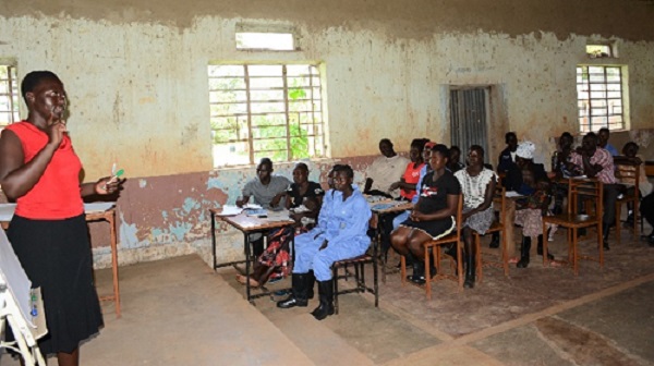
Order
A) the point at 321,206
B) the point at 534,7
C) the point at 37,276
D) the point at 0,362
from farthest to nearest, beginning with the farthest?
the point at 534,7
the point at 321,206
the point at 0,362
the point at 37,276

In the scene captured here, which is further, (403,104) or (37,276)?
(403,104)

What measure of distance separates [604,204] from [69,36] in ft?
21.7

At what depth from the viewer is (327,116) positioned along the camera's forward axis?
7312mm

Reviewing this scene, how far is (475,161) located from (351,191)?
1.53 m

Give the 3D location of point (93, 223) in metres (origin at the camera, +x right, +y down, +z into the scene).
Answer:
(-2.63, 0.46, 6.03)

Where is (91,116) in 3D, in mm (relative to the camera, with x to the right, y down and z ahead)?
(-2633, -748, 5977)

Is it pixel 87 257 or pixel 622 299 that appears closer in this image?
pixel 87 257

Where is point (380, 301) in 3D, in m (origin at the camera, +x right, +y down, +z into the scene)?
(0.50, 1.10, 4.98)

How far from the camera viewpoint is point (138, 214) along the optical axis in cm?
625

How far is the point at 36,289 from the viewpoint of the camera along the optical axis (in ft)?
7.56

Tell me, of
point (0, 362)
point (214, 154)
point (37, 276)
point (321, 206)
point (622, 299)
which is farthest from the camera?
point (214, 154)

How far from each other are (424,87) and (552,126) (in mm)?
2883

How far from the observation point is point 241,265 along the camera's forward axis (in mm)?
6664

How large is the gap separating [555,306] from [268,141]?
409 centimetres

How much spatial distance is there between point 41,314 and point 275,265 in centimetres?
319

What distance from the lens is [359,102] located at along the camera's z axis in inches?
295

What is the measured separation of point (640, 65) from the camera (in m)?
10.6

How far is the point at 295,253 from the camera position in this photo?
4.90 m

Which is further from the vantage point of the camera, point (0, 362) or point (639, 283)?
point (639, 283)

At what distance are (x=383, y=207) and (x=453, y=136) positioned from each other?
3.82 meters

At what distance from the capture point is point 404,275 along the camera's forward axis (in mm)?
5402

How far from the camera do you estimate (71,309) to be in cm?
246
